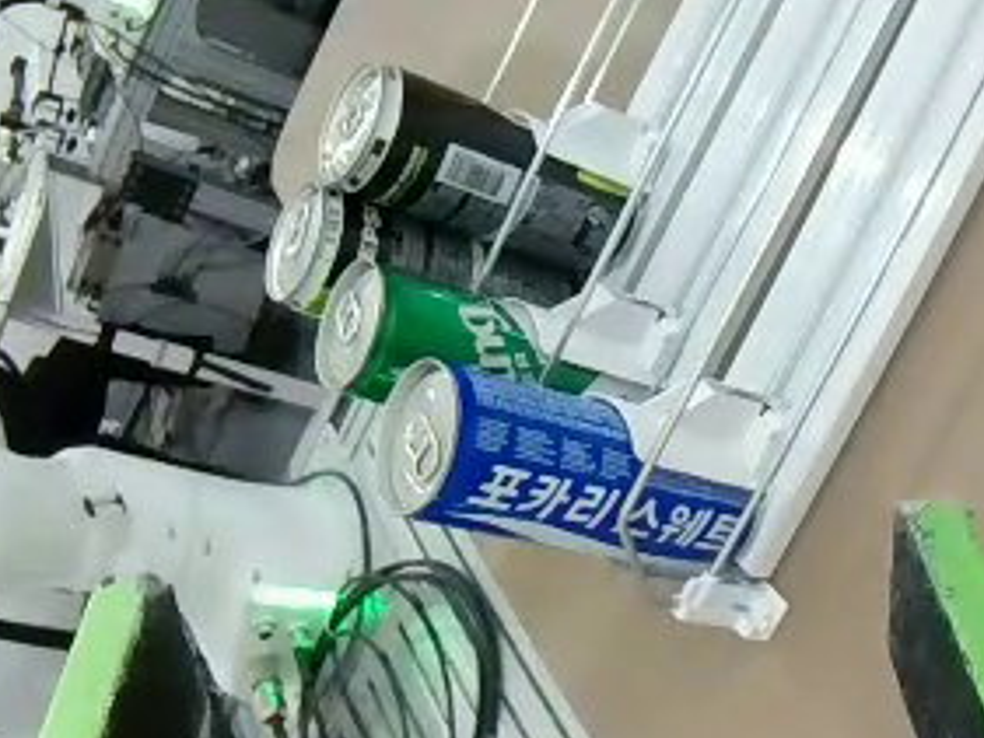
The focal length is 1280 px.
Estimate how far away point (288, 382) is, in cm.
295.0
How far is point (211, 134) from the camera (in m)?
2.860
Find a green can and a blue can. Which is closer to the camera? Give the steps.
Green can: at (390, 323), depth ≈ 45.2 cm
Blue can: at (506, 456), depth ≈ 38.9 cm
Depths: 38.9 < 45.2
Closer to the camera: blue can
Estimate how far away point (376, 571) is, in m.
0.949
